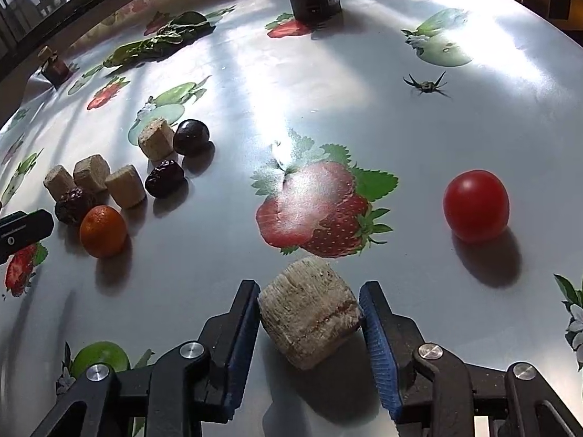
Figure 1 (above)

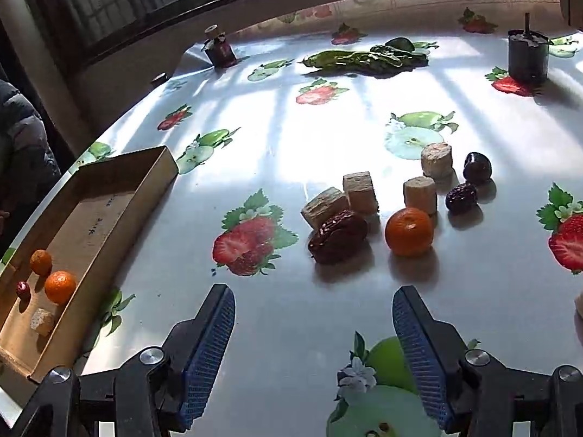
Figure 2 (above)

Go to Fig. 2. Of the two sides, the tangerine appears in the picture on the right.
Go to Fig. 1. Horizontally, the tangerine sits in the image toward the left.
